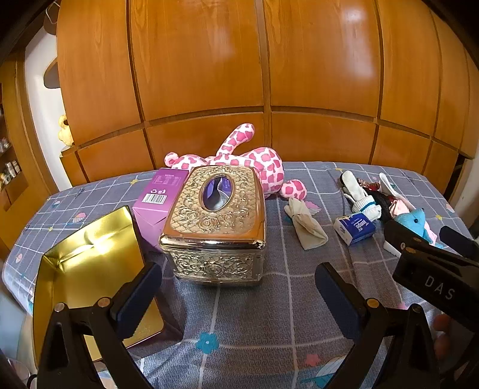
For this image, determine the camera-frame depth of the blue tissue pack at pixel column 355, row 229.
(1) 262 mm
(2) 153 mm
1
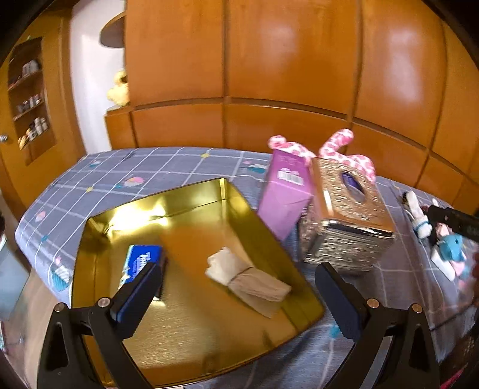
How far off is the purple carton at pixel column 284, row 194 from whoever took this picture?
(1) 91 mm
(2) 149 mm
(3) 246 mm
3
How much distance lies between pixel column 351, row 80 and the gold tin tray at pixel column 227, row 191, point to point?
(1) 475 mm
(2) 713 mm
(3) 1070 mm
1
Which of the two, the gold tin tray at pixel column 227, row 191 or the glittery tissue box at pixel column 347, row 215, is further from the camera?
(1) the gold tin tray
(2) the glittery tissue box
1
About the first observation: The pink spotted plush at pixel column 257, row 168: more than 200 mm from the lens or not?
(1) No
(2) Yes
2
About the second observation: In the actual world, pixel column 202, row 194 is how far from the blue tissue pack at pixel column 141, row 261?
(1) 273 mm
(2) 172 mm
2
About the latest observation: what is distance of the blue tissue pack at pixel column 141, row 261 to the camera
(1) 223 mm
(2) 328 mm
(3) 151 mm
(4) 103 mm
1
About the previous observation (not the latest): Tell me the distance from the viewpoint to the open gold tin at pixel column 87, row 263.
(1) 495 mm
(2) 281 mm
2
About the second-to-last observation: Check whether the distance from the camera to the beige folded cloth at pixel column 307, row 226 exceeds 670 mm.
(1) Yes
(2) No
2
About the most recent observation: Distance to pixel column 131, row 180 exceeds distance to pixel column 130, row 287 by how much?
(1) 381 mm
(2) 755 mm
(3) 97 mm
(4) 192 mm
1
